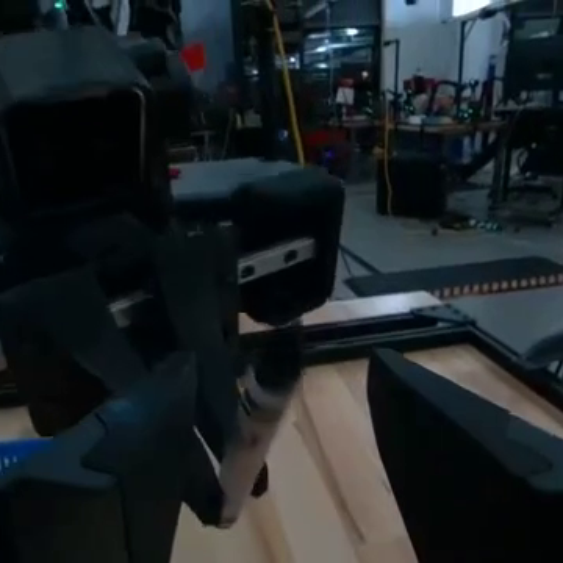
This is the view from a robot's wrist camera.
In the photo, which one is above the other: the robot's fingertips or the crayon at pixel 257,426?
the robot's fingertips

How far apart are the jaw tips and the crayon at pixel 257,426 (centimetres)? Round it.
approx. 3 cm

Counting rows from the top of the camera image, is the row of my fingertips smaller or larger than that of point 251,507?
smaller

